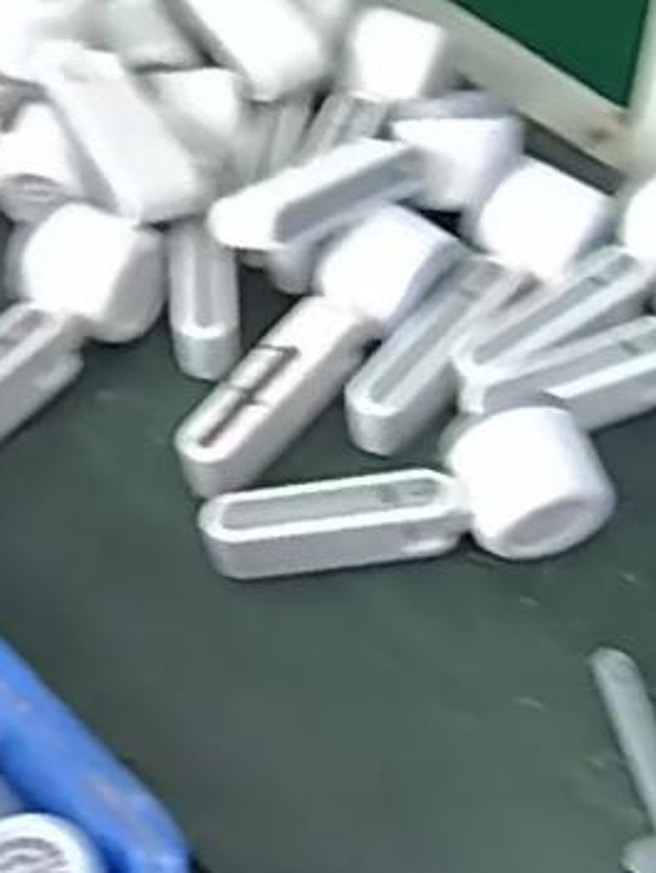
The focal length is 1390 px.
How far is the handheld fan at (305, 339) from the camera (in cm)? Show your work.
Endpoints: (427, 218), (188, 487)
Real size: about 16.8 cm
Size in pixels = sqrt((427 - 188)^2 + (487 - 218)^2) = 360 px
Depth = focal length * real size / size in pixels = 1390 * 16.8 / 360 = 64.9 cm
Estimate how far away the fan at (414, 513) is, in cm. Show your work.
Endpoints: (221, 573), (600, 458)
Real size: about 17.3 cm
Size in pixels = sqrt((600 - 221)^2 + (573 - 458)^2) = 396 px
Depth = focal length * real size / size in pixels = 1390 * 17.3 / 396 = 60.7 cm
